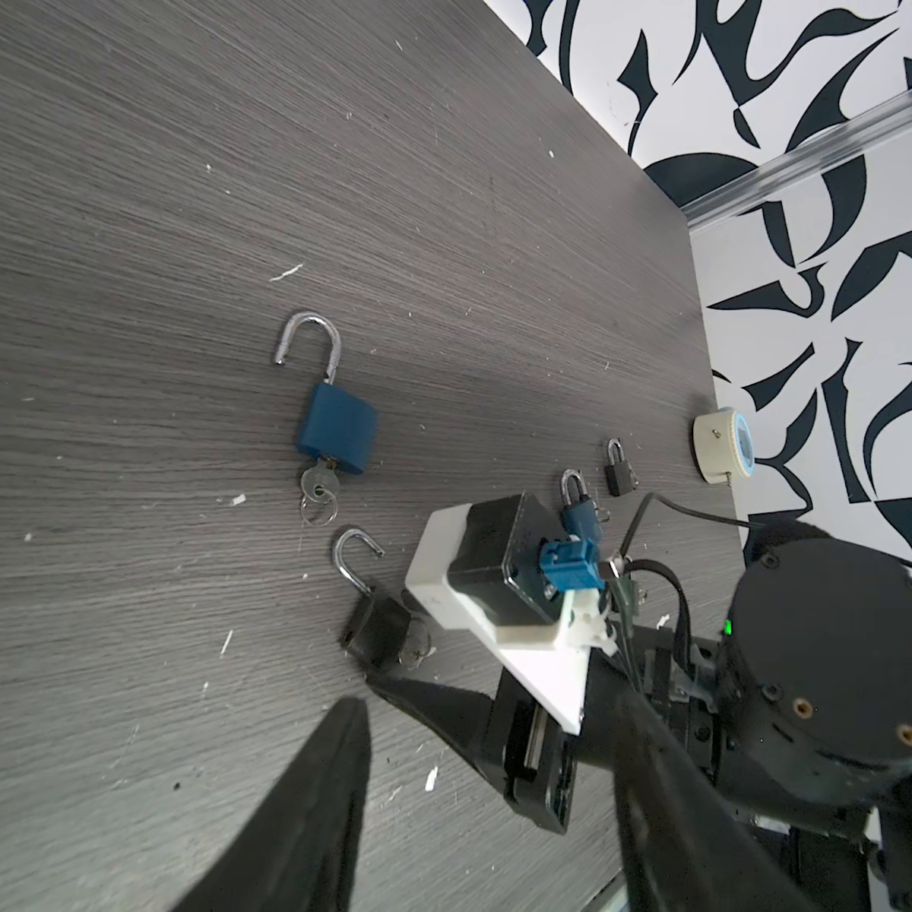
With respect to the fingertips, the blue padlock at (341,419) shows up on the left side of the frame.
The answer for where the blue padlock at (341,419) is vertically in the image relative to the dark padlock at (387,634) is up.
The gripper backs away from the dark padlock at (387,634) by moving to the right.
